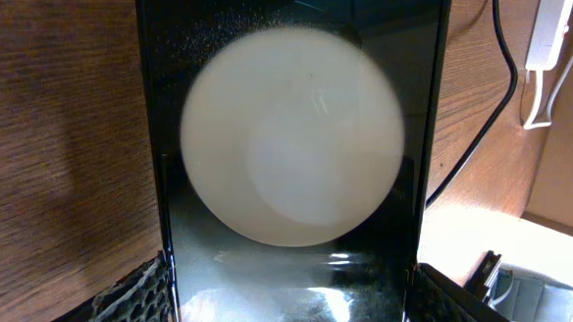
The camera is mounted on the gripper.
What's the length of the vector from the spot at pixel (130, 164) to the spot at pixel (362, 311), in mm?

~83 mm

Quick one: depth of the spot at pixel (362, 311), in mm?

~93 mm

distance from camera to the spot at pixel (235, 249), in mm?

~88 mm

